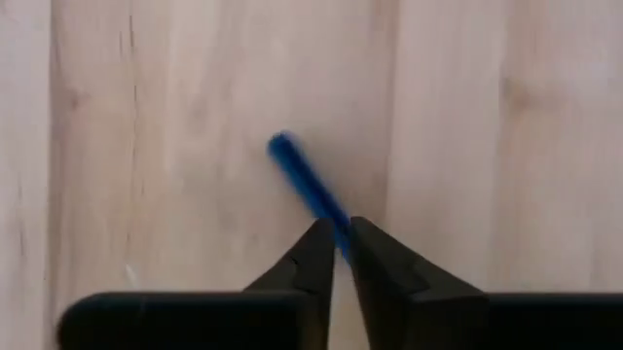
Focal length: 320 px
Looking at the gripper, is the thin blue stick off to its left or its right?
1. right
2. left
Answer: 2. left
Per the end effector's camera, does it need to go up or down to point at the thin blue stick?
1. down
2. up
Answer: 2. up
